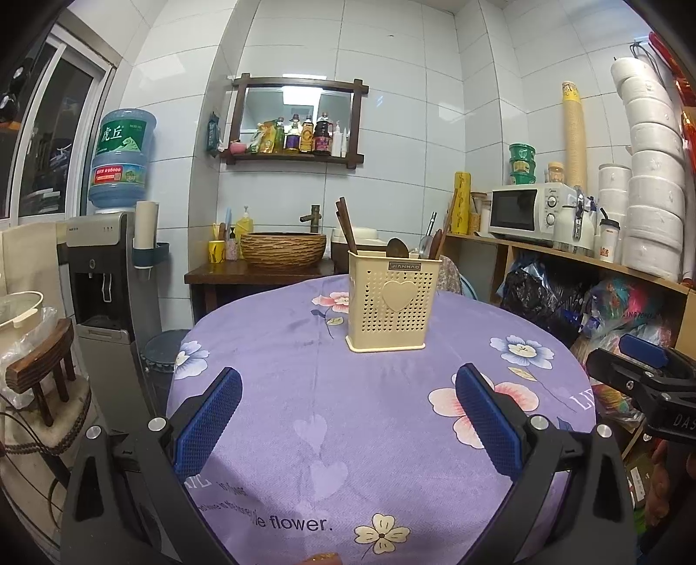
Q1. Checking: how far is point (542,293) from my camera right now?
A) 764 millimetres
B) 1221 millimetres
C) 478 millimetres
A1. A

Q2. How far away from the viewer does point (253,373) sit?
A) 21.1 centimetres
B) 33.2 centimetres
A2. B

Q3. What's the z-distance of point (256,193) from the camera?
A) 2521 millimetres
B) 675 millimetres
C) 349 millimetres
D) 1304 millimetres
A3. D

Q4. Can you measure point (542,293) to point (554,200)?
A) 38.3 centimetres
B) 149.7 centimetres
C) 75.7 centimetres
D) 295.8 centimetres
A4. A

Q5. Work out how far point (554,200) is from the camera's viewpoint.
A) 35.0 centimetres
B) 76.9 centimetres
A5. B

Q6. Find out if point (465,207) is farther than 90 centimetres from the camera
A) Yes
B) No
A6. A

